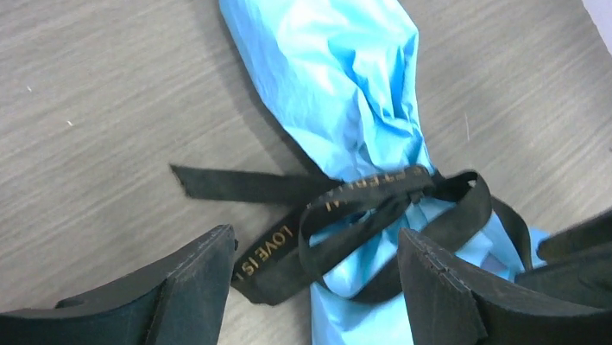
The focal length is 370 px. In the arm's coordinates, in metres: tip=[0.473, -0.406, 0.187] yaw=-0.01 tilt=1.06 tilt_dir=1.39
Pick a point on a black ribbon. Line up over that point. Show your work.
Black ribbon: at (284, 264)
Where the gripper would land: (260, 241)
Gap right in the image ≈ 0.008 m
Gap up in the image ≈ -0.016 m
Image right, in the arm's axes = (cos(yaw), sin(yaw)) = (cos(-0.01), sin(-0.01)) = (1.000, -0.010)
Image up, in the arm's axes = (-sin(yaw), cos(yaw)) = (0.010, 1.000)
Move = gap right × image right + gap up × image up = 0.008 × (1.000, -0.010) + (-0.016) × (0.010, 1.000) = (0.008, -0.016) m
Target = tip + move = (0.473, -0.406) + (0.008, -0.016) = (0.481, -0.422) m
Length of the move = √(0.008² + (-0.016)²) = 0.018 m
Lined up before moving (within 0.02 m)? 0.018 < 0.02, so yes
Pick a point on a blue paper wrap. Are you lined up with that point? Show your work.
Blue paper wrap: at (324, 32)
Where the gripper would land: (260, 241)
Gap right in the image ≈ 0.031 m
Gap up in the image ≈ 0.141 m
Image right, in the arm's axes = (cos(yaw), sin(yaw)) = (cos(-0.01), sin(-0.01)) = (1.000, -0.010)
Image up, in the arm's axes = (-sin(yaw), cos(yaw)) = (0.010, 1.000)
Move = gap right × image right + gap up × image up = 0.031 × (1.000, -0.010) + 0.141 × (0.010, 1.000) = (0.032, 0.141) m
Target = tip + move = (0.473, -0.406) + (0.032, 0.141) = (0.505, -0.265) m
Length of the move = √(0.032² + 0.141²) = 0.145 m
Lined up (within 0.02 m)? 0.145 ≥ 0.02, so no
